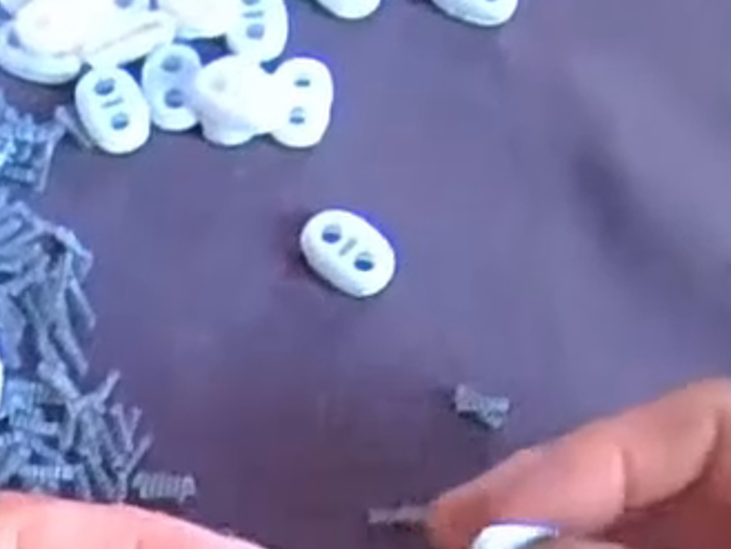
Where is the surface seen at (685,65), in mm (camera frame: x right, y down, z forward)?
(76, -50, 356)

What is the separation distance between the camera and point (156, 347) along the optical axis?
1.054 ft

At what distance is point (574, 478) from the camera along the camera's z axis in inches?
10.04

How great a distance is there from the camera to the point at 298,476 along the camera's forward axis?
0.31 m

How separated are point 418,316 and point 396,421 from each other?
0.084 feet

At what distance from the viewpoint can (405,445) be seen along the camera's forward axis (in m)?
0.32

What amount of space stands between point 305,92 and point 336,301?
0.177 feet

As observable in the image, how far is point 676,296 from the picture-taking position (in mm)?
325

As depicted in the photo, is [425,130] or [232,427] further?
[425,130]

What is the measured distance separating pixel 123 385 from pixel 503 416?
83 millimetres

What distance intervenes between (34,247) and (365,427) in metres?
0.09

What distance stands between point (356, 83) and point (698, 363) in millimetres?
105

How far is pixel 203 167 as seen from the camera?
34.2 centimetres

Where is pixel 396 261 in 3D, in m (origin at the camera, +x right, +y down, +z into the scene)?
(0.007, -0.003, 0.333)

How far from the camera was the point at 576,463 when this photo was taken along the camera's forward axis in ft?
0.84

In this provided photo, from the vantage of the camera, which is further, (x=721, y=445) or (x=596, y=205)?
(x=596, y=205)

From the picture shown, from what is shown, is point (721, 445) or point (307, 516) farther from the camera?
point (307, 516)

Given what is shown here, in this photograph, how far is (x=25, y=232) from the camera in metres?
0.33

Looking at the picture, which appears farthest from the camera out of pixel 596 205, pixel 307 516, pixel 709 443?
pixel 596 205

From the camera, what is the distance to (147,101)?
0.34 m

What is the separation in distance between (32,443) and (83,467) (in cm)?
1.2

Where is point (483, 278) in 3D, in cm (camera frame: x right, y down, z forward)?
(2.7, 0.1, 33.2)

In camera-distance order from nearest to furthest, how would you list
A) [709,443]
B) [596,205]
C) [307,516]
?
1. [709,443]
2. [307,516]
3. [596,205]
